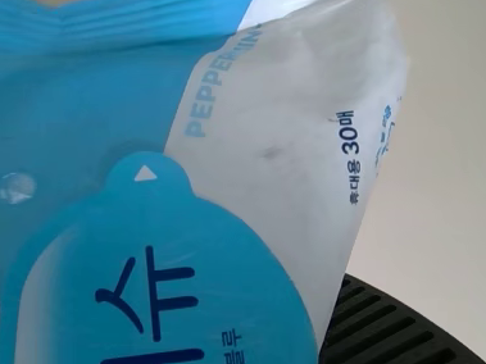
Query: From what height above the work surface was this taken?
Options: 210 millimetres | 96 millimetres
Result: 210 millimetres
